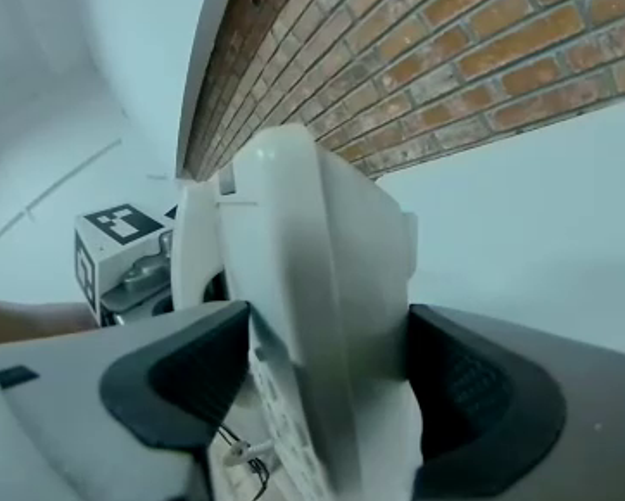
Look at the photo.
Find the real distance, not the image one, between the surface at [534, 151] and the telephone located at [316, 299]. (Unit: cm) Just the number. 47.9
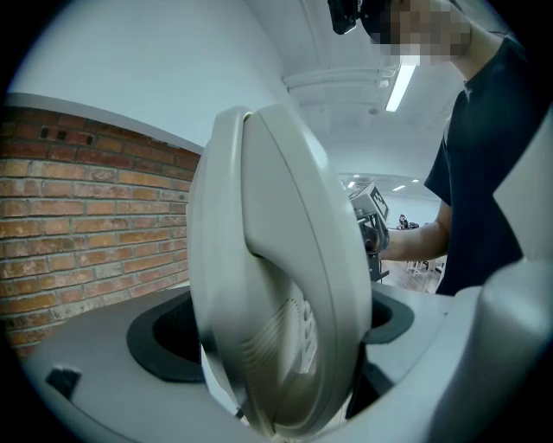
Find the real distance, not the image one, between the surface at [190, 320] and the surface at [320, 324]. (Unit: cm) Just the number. 9.4
